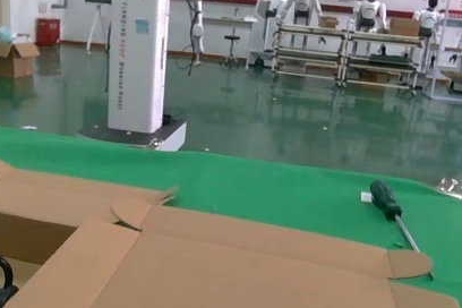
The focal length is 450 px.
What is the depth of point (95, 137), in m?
2.482
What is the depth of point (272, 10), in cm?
649.8
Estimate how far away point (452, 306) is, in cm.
37.0
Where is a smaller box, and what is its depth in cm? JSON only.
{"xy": [402, 27], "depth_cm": 605.2}
